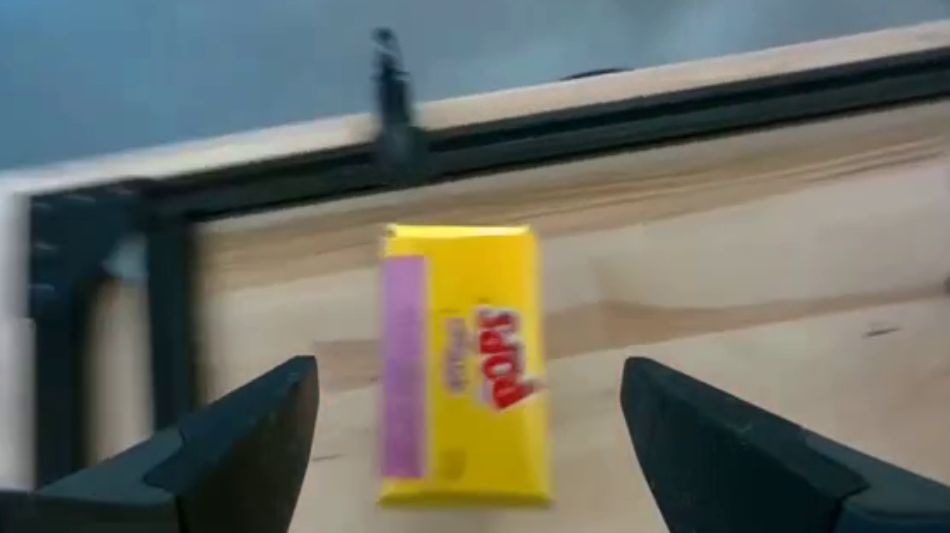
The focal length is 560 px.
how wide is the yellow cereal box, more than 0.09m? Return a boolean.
false
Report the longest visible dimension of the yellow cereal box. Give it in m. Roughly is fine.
0.07m
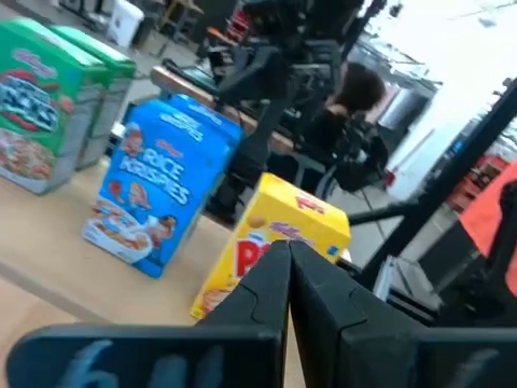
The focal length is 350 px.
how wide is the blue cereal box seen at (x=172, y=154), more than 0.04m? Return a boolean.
true
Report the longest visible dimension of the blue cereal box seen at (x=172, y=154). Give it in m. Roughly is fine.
0.13m
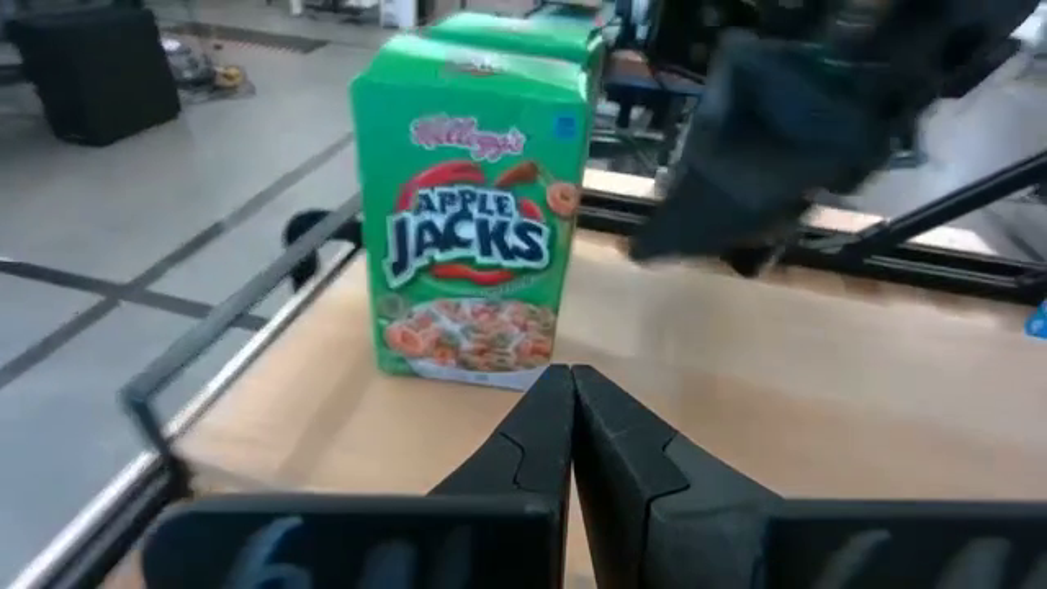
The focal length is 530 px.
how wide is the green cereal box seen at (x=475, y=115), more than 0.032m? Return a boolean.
true
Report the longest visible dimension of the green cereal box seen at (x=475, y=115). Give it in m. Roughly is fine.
0.13m
